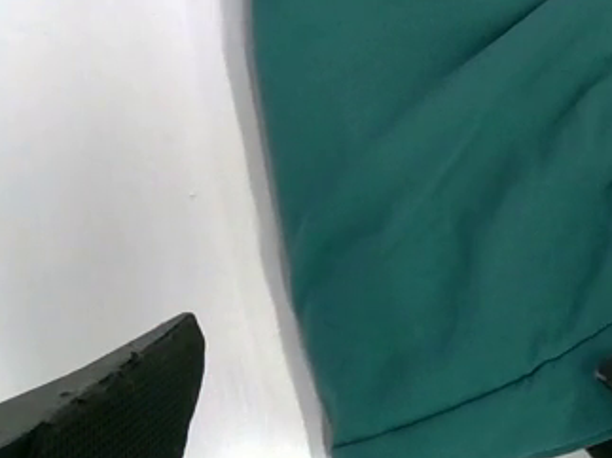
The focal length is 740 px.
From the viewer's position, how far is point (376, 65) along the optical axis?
13.71 inches

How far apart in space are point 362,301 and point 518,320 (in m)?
0.070

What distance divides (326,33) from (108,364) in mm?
260

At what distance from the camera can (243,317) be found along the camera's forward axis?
0.352 metres

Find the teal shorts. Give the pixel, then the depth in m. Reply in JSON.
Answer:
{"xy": [453, 271], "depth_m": 0.325}

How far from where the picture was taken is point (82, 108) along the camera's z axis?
1.168 feet

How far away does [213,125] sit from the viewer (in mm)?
365

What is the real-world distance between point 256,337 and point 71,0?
17.7 cm

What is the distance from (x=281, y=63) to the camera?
1.147ft

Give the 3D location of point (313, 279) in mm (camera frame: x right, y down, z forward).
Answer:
(4, 22, 333)

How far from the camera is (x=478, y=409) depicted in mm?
312

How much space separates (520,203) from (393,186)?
0.060 m

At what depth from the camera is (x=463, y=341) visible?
317 millimetres

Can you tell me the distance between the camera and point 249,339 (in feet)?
1.151

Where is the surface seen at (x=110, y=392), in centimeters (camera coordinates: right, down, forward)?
(-2.8, 2.4, 11.3)
